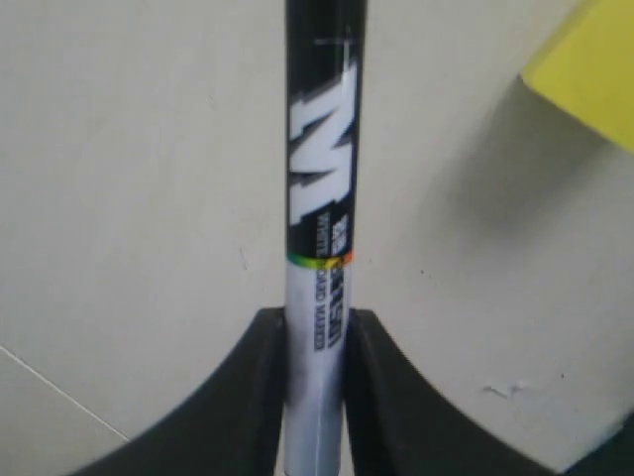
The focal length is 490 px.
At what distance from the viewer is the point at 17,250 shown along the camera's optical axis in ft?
1.49

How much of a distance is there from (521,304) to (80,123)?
34.4 centimetres

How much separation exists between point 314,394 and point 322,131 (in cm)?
5.7

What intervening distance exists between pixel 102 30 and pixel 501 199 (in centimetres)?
29.4

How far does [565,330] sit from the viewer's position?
0.30 metres

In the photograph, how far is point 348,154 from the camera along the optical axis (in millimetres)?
90

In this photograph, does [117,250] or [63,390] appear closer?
[117,250]

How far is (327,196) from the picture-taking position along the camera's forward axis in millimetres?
91

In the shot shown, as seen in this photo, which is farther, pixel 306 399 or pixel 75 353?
pixel 75 353

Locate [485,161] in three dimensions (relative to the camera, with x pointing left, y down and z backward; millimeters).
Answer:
(-99, -32, -284)

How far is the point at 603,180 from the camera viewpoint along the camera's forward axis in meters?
0.27

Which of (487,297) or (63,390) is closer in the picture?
(487,297)

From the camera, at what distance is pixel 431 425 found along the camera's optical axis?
7.1 cm

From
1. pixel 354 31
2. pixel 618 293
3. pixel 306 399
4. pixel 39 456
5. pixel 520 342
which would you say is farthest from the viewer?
pixel 39 456

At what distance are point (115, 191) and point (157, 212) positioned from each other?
0.04m

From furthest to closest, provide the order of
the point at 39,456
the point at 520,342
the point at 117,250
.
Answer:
the point at 39,456
the point at 117,250
the point at 520,342

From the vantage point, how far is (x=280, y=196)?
0.34 meters

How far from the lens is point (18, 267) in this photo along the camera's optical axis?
46.2cm

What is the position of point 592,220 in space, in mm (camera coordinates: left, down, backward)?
(-156, 3, -276)

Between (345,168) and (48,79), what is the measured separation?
372 millimetres

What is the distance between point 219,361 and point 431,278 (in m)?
0.20

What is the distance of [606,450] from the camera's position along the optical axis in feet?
1.06

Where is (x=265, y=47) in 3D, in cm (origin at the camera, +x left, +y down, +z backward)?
(3.1, -10.6, -30.8)
